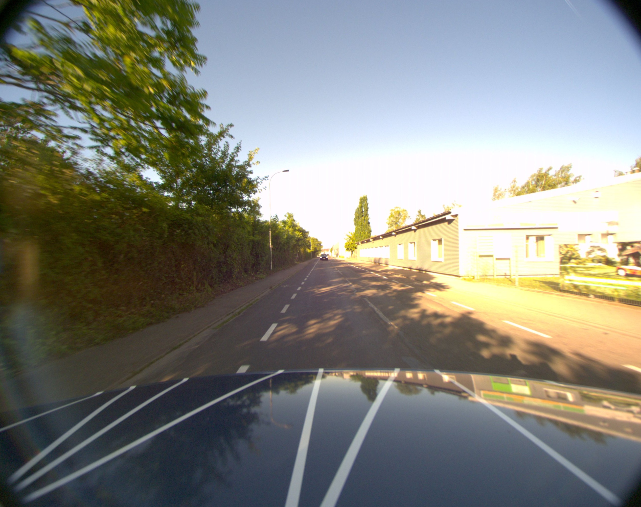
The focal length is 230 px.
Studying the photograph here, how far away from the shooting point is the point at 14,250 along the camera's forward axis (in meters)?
3.22

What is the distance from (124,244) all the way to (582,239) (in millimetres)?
20121

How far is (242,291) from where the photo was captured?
1065 cm

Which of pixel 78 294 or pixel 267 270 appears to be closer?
pixel 78 294

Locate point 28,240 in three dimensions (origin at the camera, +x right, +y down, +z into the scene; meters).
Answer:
(-4.62, -0.25, 3.54)

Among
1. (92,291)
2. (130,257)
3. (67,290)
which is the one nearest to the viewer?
(67,290)

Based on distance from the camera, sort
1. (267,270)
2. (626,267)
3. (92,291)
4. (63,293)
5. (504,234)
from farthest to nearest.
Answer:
(267,270) > (504,234) > (626,267) > (92,291) > (63,293)

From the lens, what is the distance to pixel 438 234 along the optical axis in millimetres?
14512

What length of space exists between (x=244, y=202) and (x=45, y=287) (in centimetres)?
644

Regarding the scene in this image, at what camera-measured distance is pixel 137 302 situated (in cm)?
541

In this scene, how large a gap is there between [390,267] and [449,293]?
15173mm

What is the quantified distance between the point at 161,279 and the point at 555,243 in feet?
59.5

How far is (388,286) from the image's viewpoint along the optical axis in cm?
1157

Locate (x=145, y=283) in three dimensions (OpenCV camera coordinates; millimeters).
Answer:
(-4474, 705, 5719)

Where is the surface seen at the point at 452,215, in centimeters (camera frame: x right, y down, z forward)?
(704, -221, 1214)

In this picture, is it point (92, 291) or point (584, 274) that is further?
point (584, 274)

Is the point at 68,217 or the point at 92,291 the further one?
the point at 92,291

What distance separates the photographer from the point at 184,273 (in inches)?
287

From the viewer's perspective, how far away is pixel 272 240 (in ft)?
68.3

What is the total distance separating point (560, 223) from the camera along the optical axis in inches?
478

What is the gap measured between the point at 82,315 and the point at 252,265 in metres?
10.8

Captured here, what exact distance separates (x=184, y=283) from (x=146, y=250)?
175cm

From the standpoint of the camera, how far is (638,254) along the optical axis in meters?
5.53
